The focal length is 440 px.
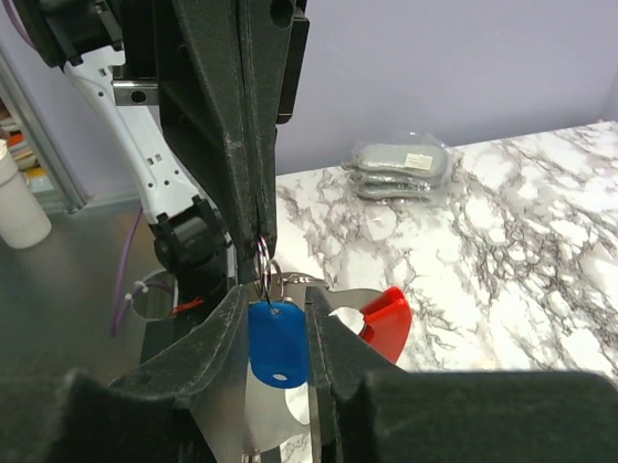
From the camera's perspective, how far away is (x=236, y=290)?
5.65 inches

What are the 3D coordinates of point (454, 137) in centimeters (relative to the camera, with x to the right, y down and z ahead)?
(28.9, -18.6, 87.1)

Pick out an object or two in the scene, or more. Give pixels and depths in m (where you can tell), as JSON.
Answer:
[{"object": "blue-headed key", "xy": [276, 345], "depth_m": 0.144}, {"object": "ring", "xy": [269, 265]}]

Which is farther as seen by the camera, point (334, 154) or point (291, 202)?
point (334, 154)

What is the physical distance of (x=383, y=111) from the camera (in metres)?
0.807

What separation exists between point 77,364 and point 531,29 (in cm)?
87.7

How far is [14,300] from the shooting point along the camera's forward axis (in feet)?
2.078

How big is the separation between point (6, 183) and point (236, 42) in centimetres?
67.7

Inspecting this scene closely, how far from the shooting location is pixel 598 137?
0.818 metres

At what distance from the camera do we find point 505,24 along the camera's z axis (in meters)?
0.742

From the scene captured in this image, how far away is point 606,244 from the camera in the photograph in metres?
0.617

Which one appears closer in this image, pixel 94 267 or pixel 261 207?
pixel 261 207

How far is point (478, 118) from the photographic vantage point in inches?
33.56

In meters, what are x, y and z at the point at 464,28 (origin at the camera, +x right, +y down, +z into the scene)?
(0.260, -0.340, 0.734)

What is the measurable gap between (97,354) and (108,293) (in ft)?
0.354

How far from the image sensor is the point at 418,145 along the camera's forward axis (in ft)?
2.400

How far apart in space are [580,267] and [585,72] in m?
0.447

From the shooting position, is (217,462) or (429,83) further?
(429,83)
